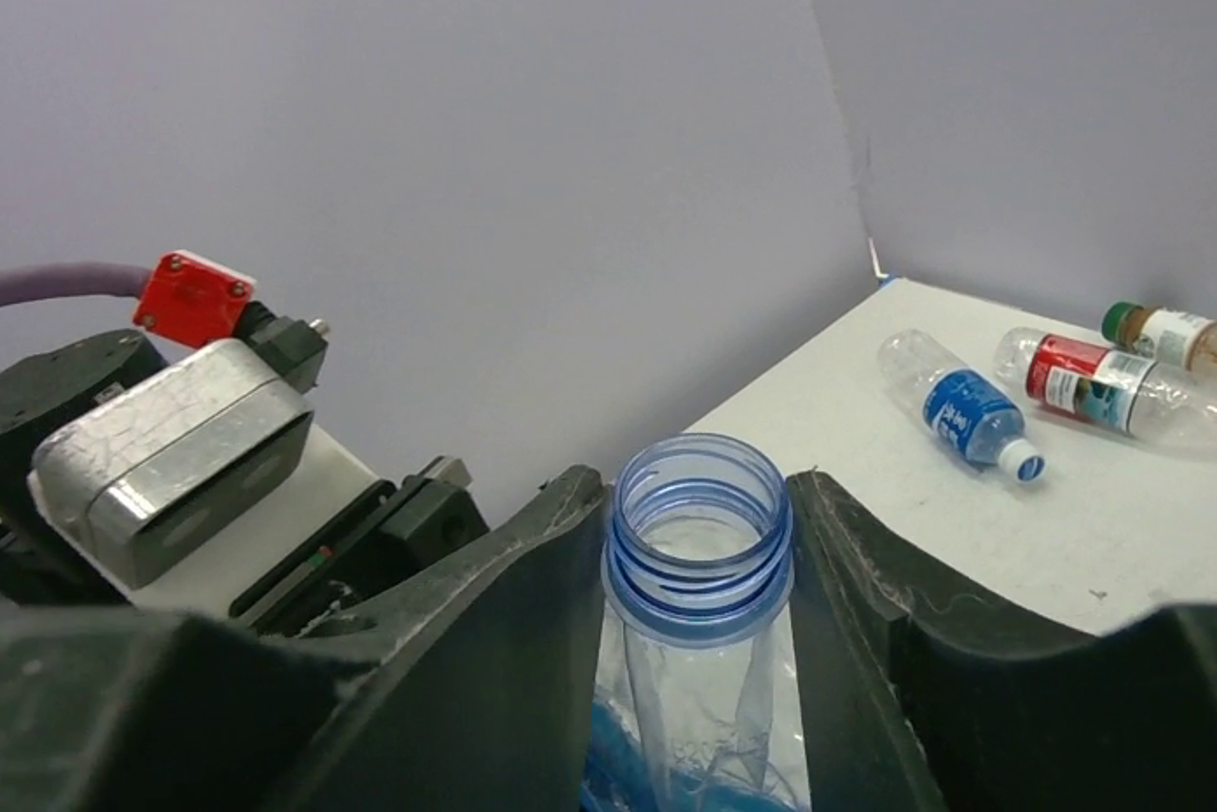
[request] I'm curious how wide the bottle at (941, 392) is. In cm, please.
[reply] 6.2 cm
[request] How far is the bottle at (941, 392) from where the picture was taken? In cm, please.
[reply] 67.3 cm
